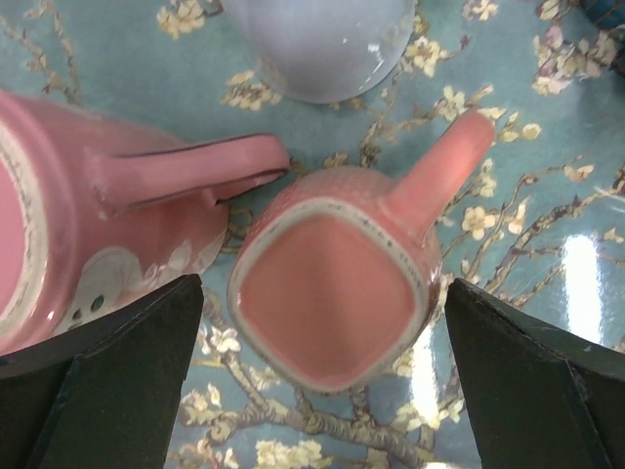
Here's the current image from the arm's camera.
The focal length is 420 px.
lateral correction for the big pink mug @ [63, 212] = left
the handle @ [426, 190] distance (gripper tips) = 5.0cm
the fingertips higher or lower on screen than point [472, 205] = lower
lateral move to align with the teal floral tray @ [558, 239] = 11.4cm right
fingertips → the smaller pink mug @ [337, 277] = 3.6cm
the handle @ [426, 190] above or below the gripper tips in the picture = above
